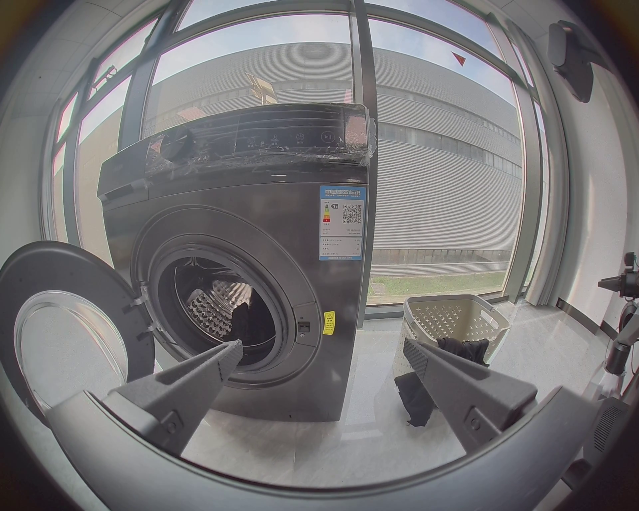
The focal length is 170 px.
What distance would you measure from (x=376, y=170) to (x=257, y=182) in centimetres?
65.5

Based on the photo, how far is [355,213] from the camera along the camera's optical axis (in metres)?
0.245

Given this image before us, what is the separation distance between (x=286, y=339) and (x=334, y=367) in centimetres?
13.2

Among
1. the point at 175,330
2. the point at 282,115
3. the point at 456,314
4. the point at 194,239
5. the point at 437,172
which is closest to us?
the point at 282,115

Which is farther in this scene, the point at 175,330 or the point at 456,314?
the point at 456,314

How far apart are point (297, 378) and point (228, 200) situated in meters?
0.405

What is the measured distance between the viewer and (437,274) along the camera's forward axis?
103.5 cm

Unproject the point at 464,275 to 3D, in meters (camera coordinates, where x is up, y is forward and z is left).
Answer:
(-0.150, 1.048, -1.086)

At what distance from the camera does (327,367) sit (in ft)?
1.131

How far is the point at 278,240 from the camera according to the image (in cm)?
25.6

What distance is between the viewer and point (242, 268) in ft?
0.896

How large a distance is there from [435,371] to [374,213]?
77.8 centimetres

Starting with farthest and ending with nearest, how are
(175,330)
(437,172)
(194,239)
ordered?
(437,172)
(175,330)
(194,239)

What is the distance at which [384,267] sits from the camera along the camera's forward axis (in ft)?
3.297

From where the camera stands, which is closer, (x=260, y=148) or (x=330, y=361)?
(x=260, y=148)

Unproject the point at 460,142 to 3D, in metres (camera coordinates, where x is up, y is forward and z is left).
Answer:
(0.700, 0.756, -0.880)

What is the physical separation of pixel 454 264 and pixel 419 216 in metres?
0.486

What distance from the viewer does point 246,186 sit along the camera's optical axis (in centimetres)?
22.8

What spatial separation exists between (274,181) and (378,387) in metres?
0.805

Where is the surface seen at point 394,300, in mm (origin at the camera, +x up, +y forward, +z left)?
(-300, 1065, -502)

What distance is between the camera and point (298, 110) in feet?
0.659

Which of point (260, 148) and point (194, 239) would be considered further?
point (194, 239)

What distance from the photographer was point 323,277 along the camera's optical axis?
0.905 ft
